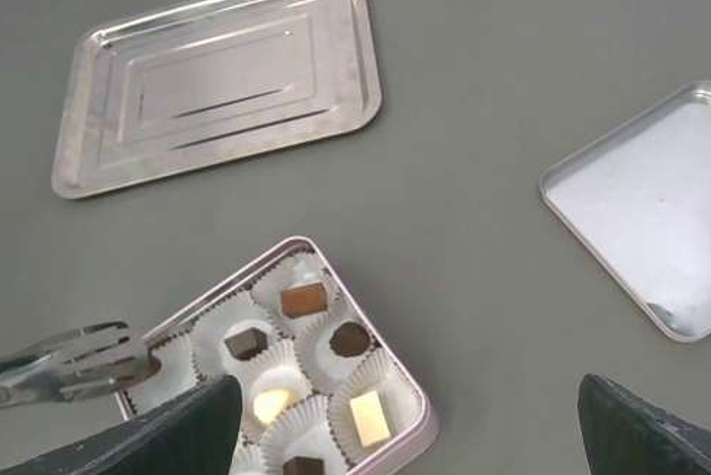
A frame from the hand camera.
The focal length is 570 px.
Does the right half of the photo contain less or more of the rectangular metal tray located at (701,208) than the left half? more
A vertical line starts at the photo's centre and slides sideways. To reach a side edge without ever crossing the rectangular metal tray located at (701,208), which way should it slide, left or right? left
